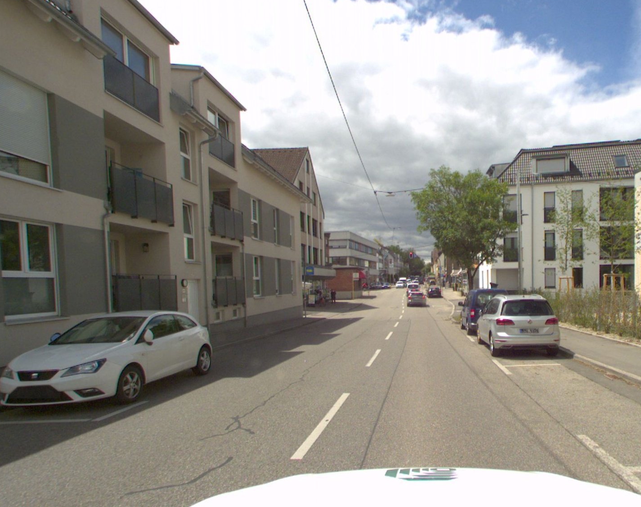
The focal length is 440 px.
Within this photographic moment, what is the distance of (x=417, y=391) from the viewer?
6.93 m

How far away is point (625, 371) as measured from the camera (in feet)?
22.8

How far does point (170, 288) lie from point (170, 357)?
7.39 metres

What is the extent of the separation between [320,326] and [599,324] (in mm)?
14053

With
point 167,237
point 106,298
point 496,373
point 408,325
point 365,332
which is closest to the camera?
point 496,373

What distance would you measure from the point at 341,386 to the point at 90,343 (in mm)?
3956

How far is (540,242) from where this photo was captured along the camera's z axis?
31.7m

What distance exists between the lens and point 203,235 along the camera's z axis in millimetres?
18191

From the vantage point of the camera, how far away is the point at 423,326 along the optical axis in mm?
20394

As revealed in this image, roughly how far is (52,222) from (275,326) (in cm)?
1195

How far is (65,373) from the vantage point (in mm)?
6958

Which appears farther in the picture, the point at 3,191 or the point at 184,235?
the point at 184,235

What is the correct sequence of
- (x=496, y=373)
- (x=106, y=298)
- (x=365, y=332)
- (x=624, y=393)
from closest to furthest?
(x=624, y=393)
(x=496, y=373)
(x=106, y=298)
(x=365, y=332)

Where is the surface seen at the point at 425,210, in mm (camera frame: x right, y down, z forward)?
(5738, -2272, 23170)

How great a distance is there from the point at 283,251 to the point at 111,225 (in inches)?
555

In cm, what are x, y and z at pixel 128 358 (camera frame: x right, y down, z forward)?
(-289, 166, 752)

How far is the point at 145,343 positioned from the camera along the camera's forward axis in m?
8.05

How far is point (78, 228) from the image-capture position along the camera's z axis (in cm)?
1220

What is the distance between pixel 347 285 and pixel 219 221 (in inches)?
1683

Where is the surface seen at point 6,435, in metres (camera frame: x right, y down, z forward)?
(-3.69, 2.21, 6.03)

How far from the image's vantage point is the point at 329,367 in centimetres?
970

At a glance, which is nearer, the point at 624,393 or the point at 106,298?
the point at 624,393

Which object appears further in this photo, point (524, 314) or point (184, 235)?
point (184, 235)
